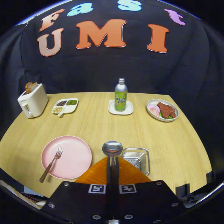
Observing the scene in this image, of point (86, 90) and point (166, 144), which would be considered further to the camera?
point (86, 90)

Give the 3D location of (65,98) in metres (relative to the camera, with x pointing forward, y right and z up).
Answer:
(0.693, -0.343, 0.120)

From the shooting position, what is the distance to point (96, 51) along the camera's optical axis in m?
0.601

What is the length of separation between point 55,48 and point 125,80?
662 mm

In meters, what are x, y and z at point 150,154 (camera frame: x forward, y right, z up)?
(0.328, 0.144, -0.181)

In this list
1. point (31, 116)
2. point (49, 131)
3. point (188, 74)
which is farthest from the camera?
point (188, 74)

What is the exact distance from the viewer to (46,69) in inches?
27.79

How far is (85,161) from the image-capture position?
30.7cm

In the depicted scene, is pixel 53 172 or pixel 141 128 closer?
pixel 53 172

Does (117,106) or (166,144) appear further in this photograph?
(117,106)

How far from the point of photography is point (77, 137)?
1.334 feet

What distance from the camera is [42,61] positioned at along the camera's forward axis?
0.644 meters

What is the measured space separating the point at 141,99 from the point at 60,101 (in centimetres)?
53.9

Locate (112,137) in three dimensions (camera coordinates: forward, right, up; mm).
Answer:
(407, 1, -122)

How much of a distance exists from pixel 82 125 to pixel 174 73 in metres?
0.794

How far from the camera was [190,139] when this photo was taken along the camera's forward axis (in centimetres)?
36.1

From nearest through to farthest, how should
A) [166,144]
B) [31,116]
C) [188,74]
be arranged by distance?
[166,144] < [31,116] < [188,74]

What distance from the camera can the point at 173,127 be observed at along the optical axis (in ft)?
1.438

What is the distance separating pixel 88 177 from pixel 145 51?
2.592 ft

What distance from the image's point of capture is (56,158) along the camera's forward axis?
302 mm

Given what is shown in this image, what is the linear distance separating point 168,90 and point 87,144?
2.589 feet

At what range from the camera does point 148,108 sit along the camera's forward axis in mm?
537

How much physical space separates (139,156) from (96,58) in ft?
2.407
